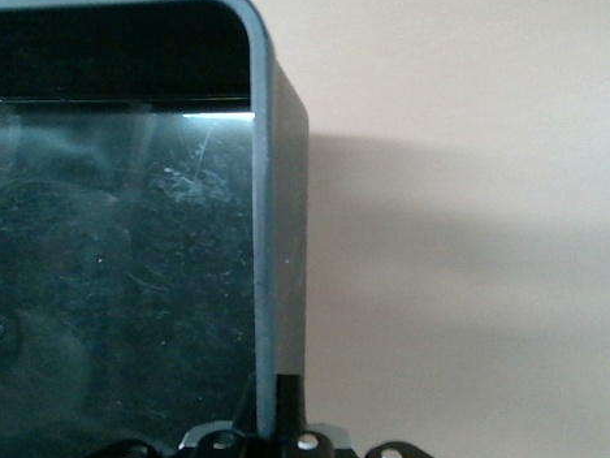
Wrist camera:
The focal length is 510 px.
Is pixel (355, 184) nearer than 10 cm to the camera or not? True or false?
false

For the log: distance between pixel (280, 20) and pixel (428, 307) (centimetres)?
19.2 cm

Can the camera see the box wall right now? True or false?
true

